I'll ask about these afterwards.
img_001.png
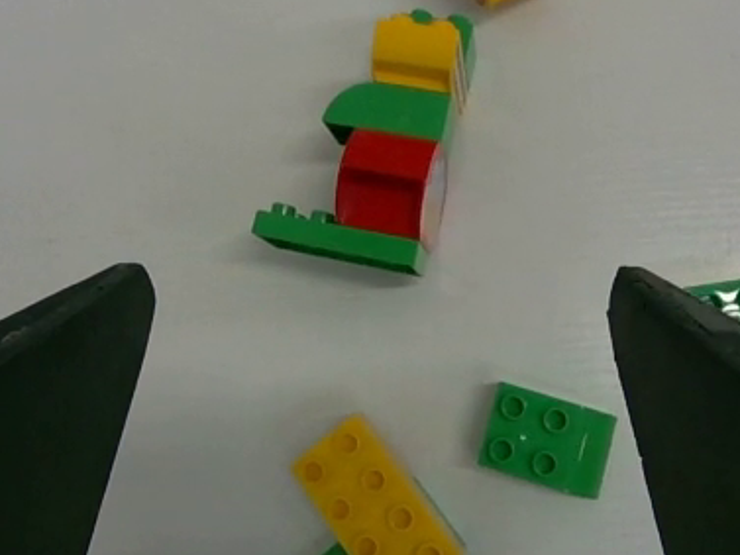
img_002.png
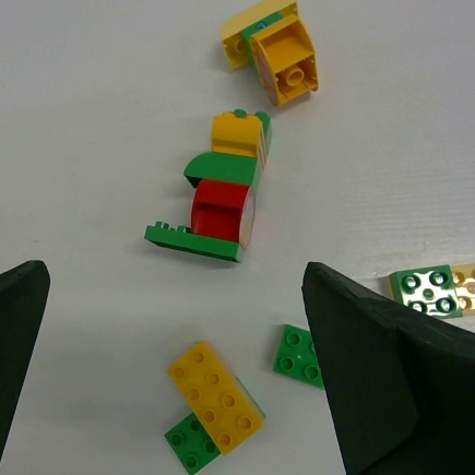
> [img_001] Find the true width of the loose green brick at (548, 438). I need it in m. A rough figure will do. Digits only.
0.03
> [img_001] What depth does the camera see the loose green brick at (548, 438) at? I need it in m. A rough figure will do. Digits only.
0.28
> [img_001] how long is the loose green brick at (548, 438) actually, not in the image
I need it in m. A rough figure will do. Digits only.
0.05
